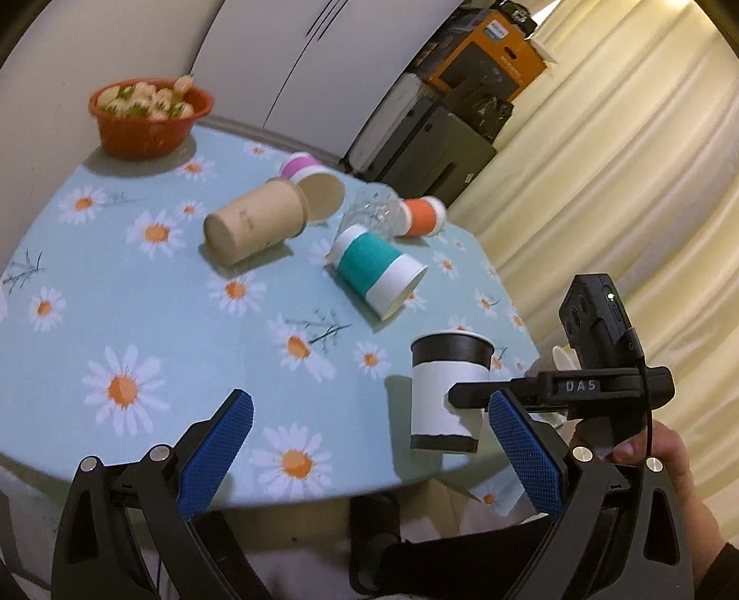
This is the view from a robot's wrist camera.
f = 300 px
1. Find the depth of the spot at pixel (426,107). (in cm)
The spot at pixel (426,107) sits about 110.3 cm away.
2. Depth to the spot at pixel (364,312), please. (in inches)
It's 12.6 in away.
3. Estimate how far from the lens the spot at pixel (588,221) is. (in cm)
83.1 cm.
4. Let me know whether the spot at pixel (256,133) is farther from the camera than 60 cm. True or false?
true
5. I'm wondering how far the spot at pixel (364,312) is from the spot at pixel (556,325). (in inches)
They're about 34.1 in apart.
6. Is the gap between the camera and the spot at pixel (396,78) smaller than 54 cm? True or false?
false
